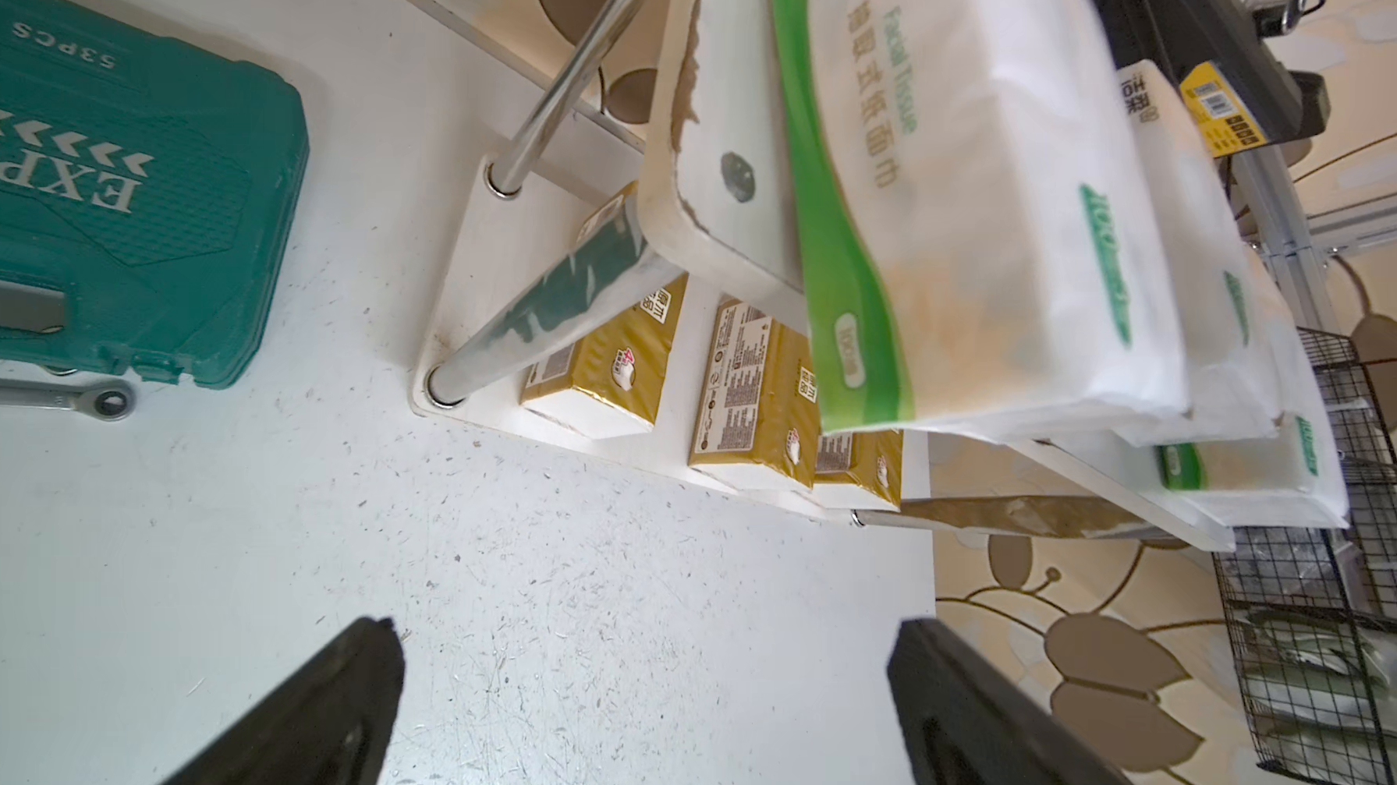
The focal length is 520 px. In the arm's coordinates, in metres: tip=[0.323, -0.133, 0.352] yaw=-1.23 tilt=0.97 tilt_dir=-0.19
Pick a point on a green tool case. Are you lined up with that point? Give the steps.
Green tool case: at (64, 166)
Where the gripper would land if lowered vertically: (348, 562)
Gap right in the image ≈ -0.169 m
Gap up in the image ≈ 0.187 m
Image right, in the arm's axes = (cos(yaw), sin(yaw)) = (cos(-1.23), sin(-1.23)) = (0.334, -0.942)
Image up, in the arm's axes = (-sin(yaw), cos(yaw)) = (0.942, 0.334)
Move = gap right · image right + gap up · image up = -0.169 · (0.334, -0.942) + 0.187 · (0.942, 0.334) = (0.120, 0.222) m
Target = tip + move = (0.323, -0.133) + (0.120, 0.222) = (0.443, 0.089) m
Length of the move = √(0.120² + 0.222²) = 0.252 m
Lined up (within 0.02 m)? 0.252 ≥ 0.02, so no
